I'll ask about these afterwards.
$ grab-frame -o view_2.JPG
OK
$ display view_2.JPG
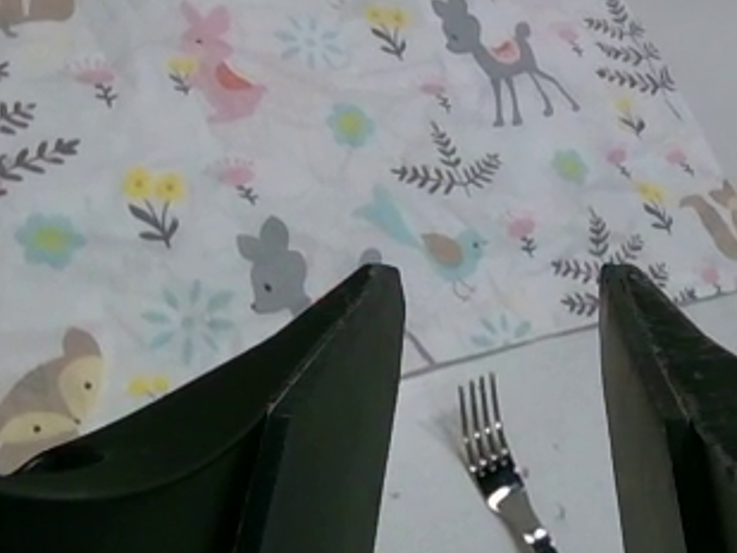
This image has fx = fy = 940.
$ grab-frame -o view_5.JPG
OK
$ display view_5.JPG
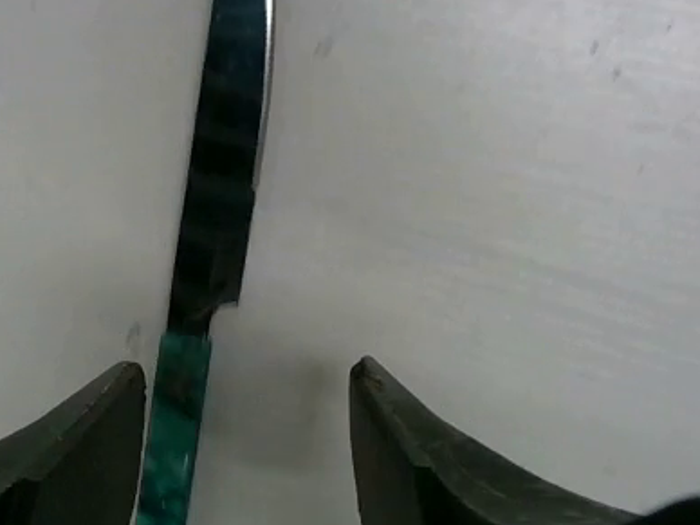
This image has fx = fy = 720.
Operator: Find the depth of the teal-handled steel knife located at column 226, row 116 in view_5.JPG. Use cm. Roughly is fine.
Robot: 17
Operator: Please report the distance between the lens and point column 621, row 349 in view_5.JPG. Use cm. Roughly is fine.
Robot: 17
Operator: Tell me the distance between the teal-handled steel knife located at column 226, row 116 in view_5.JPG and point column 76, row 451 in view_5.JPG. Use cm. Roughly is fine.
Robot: 9
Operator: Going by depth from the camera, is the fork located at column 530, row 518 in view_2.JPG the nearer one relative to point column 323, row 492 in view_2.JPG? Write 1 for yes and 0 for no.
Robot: 0
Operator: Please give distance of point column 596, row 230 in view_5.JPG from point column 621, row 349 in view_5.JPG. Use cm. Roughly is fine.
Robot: 3
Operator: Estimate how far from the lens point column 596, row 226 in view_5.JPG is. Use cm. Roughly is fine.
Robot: 17
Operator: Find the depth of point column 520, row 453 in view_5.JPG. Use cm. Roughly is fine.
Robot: 17
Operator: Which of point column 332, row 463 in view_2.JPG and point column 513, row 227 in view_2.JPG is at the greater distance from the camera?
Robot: point column 513, row 227 in view_2.JPG
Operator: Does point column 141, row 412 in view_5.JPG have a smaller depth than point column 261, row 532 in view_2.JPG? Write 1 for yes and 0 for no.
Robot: 0
